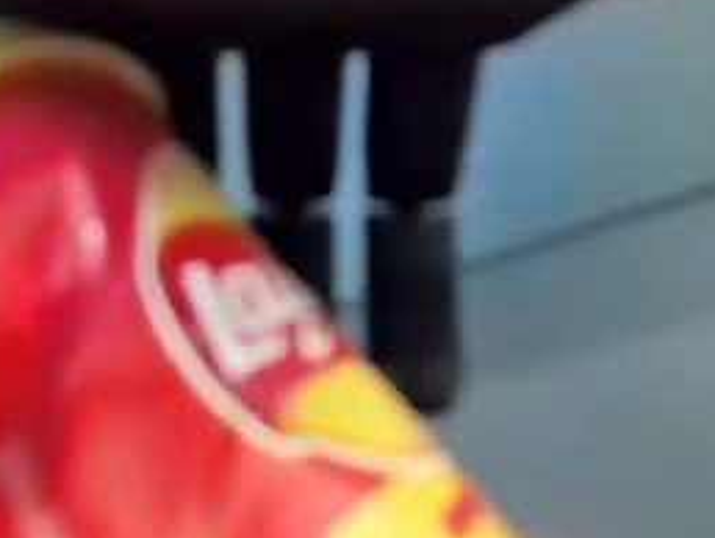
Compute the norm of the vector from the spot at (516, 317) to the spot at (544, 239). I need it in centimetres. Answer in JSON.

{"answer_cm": 2.9}

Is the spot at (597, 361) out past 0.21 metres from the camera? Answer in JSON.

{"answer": true}

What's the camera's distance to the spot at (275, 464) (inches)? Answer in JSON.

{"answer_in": 3.0}

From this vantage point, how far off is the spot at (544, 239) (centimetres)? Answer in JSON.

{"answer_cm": 30.5}

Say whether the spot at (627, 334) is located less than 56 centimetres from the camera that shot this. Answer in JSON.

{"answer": true}

